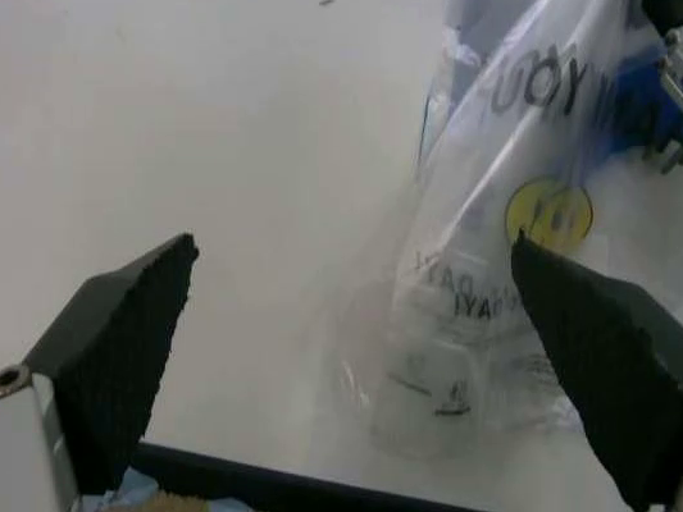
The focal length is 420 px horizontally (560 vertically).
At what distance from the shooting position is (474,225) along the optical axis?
1.068ft

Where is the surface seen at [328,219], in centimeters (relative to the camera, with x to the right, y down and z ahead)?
(-1.2, -2.5, 37.4)

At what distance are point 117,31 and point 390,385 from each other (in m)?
0.31

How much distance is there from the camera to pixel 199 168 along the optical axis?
1.135 feet

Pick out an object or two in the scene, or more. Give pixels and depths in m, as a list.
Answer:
- bag (501, 197): 0.320 m

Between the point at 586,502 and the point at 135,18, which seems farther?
the point at 586,502

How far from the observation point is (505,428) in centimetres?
42.7

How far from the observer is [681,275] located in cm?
43.6

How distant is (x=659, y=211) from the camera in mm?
399

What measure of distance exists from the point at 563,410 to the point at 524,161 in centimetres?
24.8

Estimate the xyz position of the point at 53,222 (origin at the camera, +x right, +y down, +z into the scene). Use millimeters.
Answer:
(-250, -22, 345)

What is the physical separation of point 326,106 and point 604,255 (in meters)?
0.28

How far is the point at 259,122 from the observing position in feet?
1.12

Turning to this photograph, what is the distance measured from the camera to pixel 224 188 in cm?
35.4

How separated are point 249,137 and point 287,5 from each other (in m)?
0.08

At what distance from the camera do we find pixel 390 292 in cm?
37.7

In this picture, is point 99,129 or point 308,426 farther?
point 308,426
